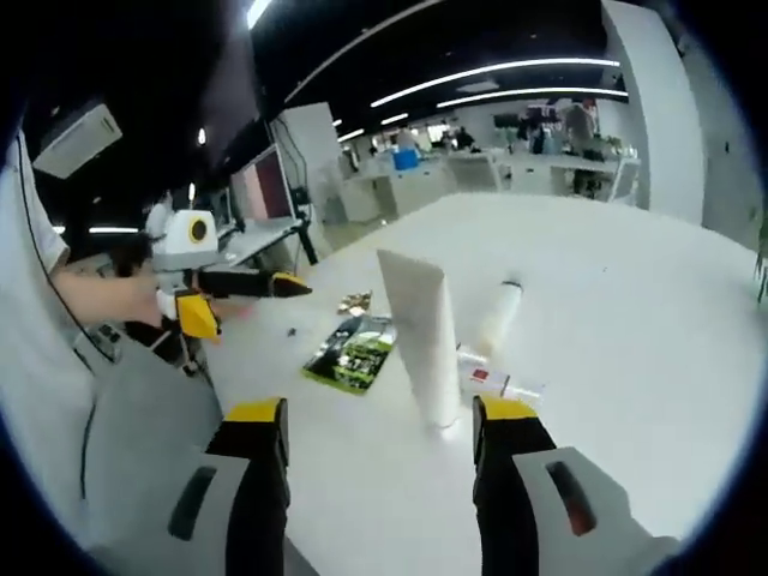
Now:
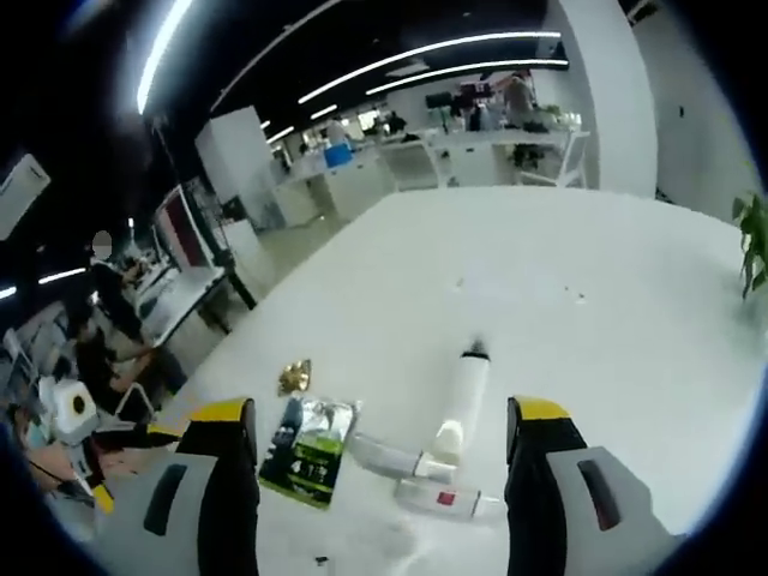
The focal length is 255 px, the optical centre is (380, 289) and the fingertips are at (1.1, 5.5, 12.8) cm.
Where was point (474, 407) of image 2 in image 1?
[507, 313]
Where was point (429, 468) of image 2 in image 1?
[464, 357]
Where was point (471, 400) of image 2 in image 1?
[504, 308]
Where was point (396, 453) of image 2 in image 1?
[437, 349]
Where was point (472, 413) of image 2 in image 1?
[505, 316]
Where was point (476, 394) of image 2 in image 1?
[510, 309]
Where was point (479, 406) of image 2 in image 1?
[511, 318]
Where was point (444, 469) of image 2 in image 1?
[478, 360]
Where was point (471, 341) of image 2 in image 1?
[508, 275]
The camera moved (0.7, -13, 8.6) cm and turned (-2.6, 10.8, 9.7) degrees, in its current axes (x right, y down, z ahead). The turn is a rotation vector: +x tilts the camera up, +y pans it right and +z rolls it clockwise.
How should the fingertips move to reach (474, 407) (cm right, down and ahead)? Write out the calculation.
Match in image 1: (507, 313)
Lens distortion: too large to triangulate
Depth ≈ 23.8 cm
Right of the camera ≈ 10.0 cm
Down from the camera ≈ 12.6 cm
Offset = (right, down, depth) - fingertips = (10.0, 12.6, 23.8) - (1.1, 5.5, 12.8) = (8.9, 7.1, 11.0) cm
Between the fingers? no
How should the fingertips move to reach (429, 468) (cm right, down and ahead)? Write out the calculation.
Match in image 1: (464, 357)
Lens distortion: too large to triangulate
Depth ≈ 20.4 cm
Right of the camera ≈ 4.8 cm
Down from the camera ≈ 17.8 cm
Offset = (right, down, depth) - fingertips = (4.8, 17.8, 20.4) - (1.1, 5.5, 12.8) = (3.7, 12.3, 7.6) cm
Between the fingers? no
